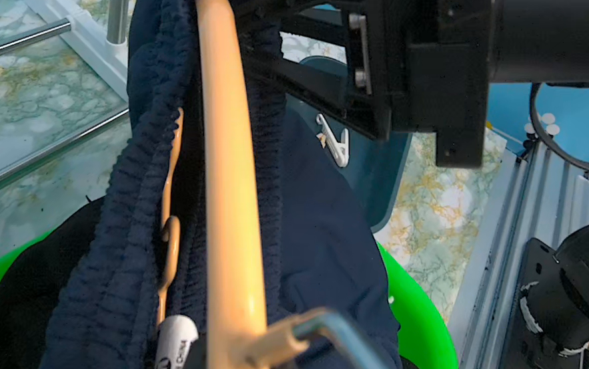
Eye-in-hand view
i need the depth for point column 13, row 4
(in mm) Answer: It's about 559 mm away.
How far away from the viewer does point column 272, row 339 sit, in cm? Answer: It's about 8.5 cm away.
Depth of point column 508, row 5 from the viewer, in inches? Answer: Roughly 5.3 in.
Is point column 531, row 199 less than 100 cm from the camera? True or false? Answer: True.
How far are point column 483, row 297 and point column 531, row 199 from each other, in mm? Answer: 202 mm
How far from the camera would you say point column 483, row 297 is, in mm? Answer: Approximately 565 mm.
